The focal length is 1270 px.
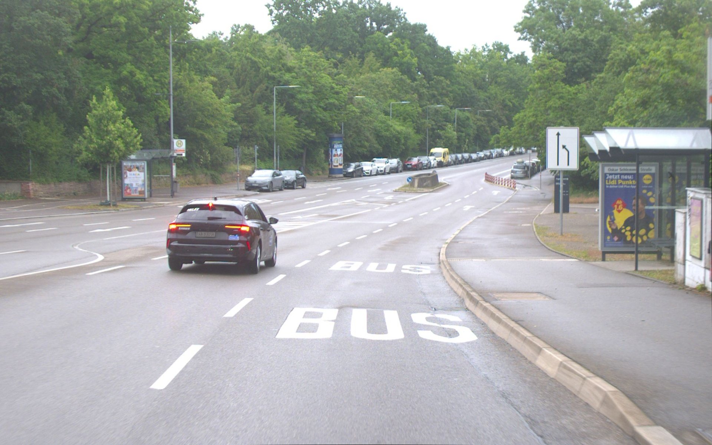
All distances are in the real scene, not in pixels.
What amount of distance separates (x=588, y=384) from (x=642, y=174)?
19.9 meters

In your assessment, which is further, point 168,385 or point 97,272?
point 97,272

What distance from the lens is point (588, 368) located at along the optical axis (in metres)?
10.3

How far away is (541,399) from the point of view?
9.78 metres

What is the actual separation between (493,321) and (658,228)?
1425cm

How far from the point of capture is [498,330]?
49.3 ft

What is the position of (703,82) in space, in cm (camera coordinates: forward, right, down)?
(3125, 860, -332)

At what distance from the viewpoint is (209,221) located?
76.3ft

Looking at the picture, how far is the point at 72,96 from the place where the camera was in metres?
71.4

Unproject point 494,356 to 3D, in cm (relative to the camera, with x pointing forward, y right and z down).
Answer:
(1245, 138, 135)

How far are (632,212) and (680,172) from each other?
4.65 meters

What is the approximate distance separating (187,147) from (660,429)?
231 ft

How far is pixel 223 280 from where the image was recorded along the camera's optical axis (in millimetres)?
22239

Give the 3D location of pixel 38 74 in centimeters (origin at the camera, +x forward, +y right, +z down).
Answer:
(7012, -1742, -786)

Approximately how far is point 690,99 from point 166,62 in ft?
165

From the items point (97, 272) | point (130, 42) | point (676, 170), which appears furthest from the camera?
point (130, 42)

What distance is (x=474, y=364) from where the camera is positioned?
11902 mm

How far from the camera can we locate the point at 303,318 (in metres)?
15.8

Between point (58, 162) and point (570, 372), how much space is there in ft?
210

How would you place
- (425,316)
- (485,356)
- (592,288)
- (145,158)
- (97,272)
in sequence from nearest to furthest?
(485,356), (425,316), (592,288), (97,272), (145,158)

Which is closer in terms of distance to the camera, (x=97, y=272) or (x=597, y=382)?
(x=597, y=382)

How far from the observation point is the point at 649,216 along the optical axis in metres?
29.1
